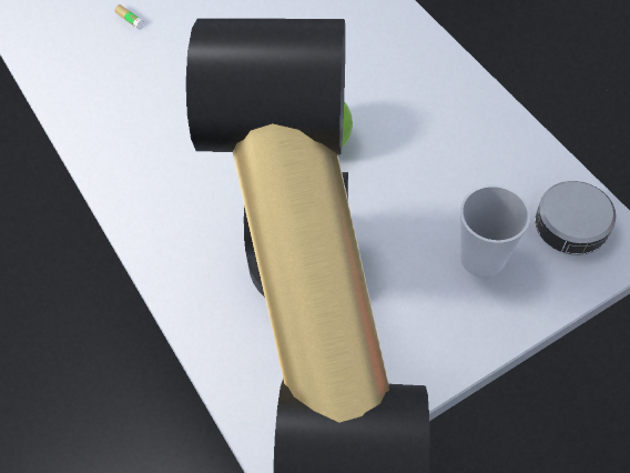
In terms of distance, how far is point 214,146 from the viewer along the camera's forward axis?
603 mm

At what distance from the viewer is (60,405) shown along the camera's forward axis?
1.794 metres

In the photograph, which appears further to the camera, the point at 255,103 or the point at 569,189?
the point at 569,189

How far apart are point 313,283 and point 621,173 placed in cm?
165.0

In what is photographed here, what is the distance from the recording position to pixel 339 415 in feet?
1.926

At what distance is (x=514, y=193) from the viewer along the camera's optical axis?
3.064ft

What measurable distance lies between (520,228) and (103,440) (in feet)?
3.719

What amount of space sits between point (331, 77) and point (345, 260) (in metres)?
0.126

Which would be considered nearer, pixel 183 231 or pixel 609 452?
pixel 183 231

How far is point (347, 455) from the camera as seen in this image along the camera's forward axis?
57.9cm

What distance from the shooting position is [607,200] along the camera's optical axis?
39.33 inches

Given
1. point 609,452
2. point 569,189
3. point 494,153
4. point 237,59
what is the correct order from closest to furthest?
point 237,59 → point 569,189 → point 494,153 → point 609,452

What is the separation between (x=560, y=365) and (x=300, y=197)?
1368 mm

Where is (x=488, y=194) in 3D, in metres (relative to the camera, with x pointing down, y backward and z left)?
(-0.046, -0.949, -0.191)

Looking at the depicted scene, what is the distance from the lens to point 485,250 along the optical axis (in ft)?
3.034

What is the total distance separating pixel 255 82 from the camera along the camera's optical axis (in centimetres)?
56.8

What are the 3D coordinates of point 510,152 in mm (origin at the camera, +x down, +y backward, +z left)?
(-105, -1081, -245)

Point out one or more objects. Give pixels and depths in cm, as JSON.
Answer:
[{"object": "can", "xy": [575, 218], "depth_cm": 98.8}, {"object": "battery", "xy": [129, 17], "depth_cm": 121.0}, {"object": "cup", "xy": [490, 222], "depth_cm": 98.6}]
